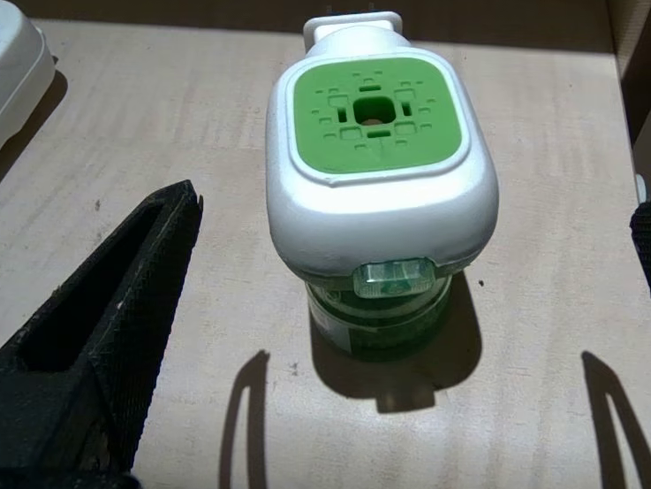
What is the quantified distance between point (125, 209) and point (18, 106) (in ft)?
0.226

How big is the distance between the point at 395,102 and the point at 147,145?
5.92 inches

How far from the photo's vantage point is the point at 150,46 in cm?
28.7

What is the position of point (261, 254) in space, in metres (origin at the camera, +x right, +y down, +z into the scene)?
(-0.022, 0.003, 0.204)

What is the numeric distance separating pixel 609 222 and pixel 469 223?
0.361ft

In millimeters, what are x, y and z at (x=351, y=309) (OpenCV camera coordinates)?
(7, 16, 144)

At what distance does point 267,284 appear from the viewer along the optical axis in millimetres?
197

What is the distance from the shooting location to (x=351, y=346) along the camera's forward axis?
170 mm

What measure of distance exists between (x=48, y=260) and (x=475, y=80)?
18.7 centimetres

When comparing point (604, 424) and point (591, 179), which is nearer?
point (604, 424)

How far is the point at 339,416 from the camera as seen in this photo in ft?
0.552

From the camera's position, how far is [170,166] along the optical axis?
23.6 centimetres

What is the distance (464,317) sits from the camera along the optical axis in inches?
7.12

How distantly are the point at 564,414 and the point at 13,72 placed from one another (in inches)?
9.47

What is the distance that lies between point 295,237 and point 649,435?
0.117 metres

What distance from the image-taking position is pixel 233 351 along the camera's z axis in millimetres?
183

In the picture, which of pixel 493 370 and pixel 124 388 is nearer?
pixel 124 388

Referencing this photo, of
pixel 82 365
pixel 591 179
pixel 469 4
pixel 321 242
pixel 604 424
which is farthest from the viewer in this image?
pixel 469 4

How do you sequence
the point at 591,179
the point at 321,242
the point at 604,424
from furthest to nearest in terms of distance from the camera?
the point at 591,179 → the point at 604,424 → the point at 321,242

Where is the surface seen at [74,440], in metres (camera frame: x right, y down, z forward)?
(-0.029, 0.023, 0.070)

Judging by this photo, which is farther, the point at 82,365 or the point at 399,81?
the point at 399,81

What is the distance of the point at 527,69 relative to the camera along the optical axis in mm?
250

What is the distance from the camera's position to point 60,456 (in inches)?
2.64
